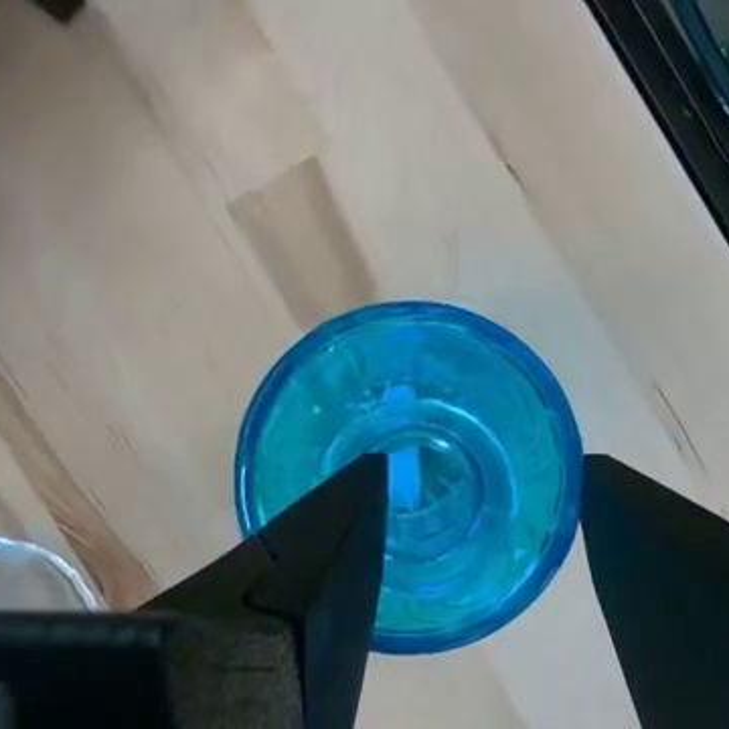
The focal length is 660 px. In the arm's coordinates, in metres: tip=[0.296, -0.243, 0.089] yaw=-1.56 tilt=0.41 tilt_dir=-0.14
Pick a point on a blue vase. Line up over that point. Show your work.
Blue vase: at (452, 531)
Going straight down, the gripper lands at: (479, 472)
Gap right in the picture ~ -0.005 m
Gap up in the picture ~ -0.011 m
Picture right, in the arm's axes = (cos(yaw), sin(yaw)) = (cos(-1.56), sin(-1.56)) = (0.011, -1.000)
Picture up, in the arm's axes = (-sin(yaw), cos(yaw)) = (1.000, 0.011)
Move = gap right * picture right + gap up * picture up = -0.005 * (0.011, -1.000) + (-0.011) * (1.000, 0.011) = (-0.011, 0.005) m
New position = tip + move = (0.296, -0.243) + (-0.011, 0.005) = (0.285, -0.238) m
Length of the move = sqrt((-0.011)**2 + 0.005**2) = 0.012 m
Already lined up (within 0.02 m)? 0.012 < 0.02, so yes
